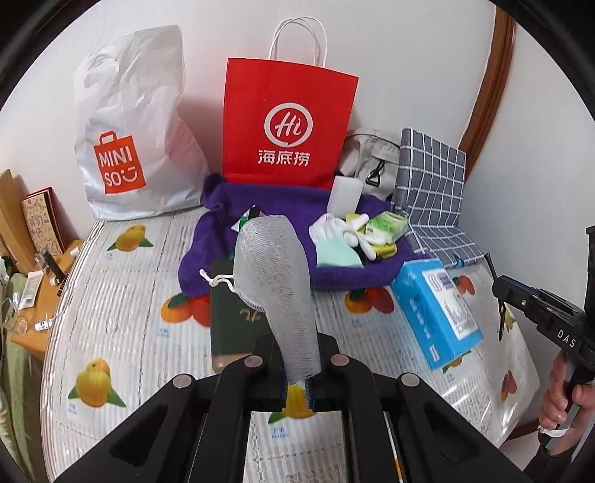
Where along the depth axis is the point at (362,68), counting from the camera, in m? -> I'd estimate 0.364 meters.
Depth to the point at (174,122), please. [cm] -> It's about 25.4 centimeters away.
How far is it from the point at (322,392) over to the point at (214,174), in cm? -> Just about 41.6 centimeters.
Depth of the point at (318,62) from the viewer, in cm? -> The point at (318,62) sits about 35.0 centimeters away.
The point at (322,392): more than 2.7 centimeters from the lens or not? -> Yes.
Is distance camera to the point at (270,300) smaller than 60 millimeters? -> No.
